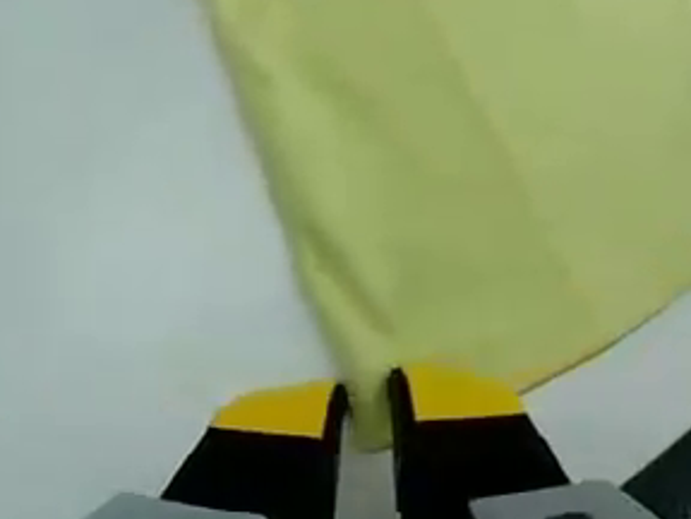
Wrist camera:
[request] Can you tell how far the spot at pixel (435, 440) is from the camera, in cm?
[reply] Around 8cm.
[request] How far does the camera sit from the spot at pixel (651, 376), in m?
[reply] Around 0.14m.
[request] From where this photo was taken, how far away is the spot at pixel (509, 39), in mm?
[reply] Around 165mm.
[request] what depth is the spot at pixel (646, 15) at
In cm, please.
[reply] Around 18cm.
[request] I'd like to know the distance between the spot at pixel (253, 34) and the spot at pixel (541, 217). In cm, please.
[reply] Around 11cm.
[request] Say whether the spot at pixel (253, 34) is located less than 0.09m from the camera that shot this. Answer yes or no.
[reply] No.
